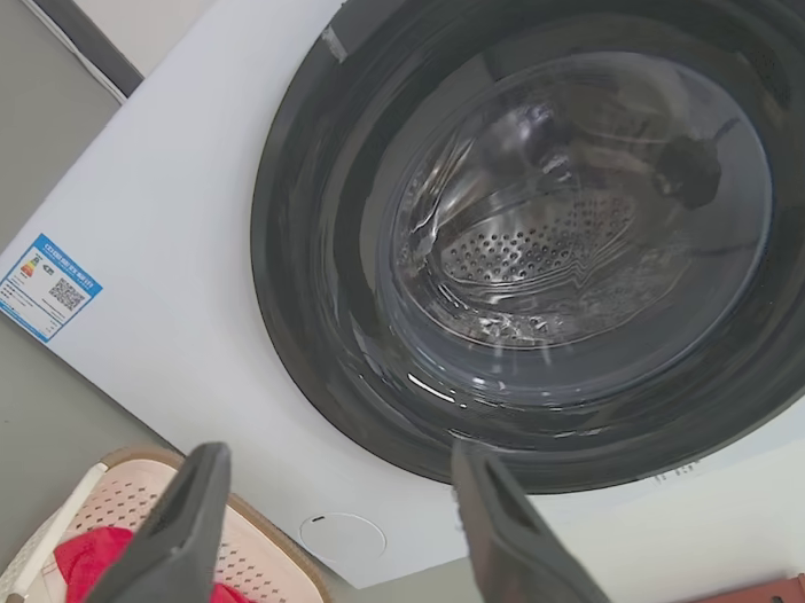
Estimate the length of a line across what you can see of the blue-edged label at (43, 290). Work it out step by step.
Real size ≈ 7.1 cm
Endpoints: (14, 265), (72, 316)
Size in pixels = √((72 − 14)² + (316 − 265)²) = 77 px
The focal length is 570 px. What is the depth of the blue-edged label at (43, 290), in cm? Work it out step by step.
Distance from the camera = focal length × real size / size in pixels = 570 × 7.1 / 77 = 52.6 cm
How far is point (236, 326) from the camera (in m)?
0.54
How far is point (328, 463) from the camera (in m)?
0.64
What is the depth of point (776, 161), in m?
0.39
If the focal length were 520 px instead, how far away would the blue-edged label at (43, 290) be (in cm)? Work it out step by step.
Distance from the camera = focal length × real size / size in pixels = 520 × 7.1 / 77 = 47.9 cm
